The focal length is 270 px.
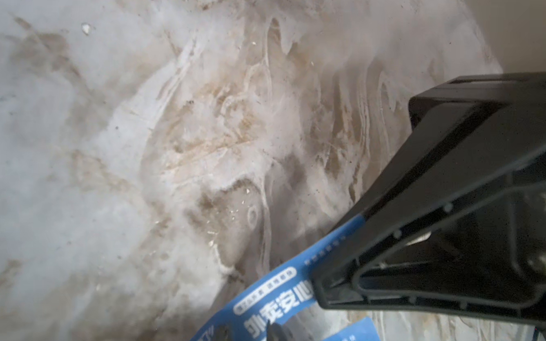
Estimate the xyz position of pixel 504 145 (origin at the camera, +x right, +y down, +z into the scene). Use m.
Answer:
(0.062, -0.006, 0.081)

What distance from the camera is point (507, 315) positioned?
92 millimetres

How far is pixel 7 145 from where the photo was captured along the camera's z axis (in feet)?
0.24

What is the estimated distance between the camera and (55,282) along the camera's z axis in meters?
0.07

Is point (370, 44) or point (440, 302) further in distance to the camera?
point (370, 44)

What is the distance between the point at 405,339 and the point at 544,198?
10.2cm

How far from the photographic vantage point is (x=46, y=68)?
85mm

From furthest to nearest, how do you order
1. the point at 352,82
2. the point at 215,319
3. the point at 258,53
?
the point at 352,82 > the point at 258,53 > the point at 215,319

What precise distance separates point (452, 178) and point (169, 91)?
0.10 meters

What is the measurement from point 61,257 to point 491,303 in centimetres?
13.2

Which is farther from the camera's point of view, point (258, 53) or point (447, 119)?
point (258, 53)

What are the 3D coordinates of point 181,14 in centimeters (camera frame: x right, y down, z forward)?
(-4.1, -6.5, 12.2)

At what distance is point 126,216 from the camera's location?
0.09 metres

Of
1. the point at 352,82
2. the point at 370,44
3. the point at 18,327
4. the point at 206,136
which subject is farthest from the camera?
the point at 370,44

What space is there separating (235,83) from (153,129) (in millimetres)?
46

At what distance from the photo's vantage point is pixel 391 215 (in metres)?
0.09

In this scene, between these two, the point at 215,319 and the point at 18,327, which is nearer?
the point at 18,327

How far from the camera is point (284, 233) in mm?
121

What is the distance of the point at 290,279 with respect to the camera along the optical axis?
0.10m

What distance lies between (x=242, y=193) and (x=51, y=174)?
0.216 feet

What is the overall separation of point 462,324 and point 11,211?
23.8 cm

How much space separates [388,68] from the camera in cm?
21.9

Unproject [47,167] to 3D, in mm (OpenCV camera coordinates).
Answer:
(-69, -1, 78)
